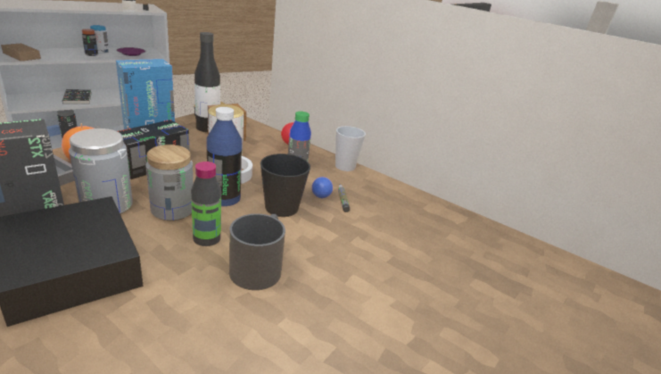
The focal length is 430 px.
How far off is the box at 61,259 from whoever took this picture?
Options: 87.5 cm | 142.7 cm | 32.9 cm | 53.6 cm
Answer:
53.6 cm
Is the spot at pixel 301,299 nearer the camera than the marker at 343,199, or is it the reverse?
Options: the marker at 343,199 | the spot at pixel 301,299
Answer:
the spot at pixel 301,299
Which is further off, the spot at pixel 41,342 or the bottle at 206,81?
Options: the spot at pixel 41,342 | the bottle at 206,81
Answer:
the bottle at 206,81
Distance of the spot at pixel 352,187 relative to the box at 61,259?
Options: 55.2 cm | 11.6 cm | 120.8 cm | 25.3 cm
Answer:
55.2 cm
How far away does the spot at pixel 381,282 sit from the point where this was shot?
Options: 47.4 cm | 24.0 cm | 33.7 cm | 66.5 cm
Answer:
66.5 cm
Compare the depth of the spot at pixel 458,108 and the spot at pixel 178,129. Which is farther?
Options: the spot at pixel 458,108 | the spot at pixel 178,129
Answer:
the spot at pixel 458,108
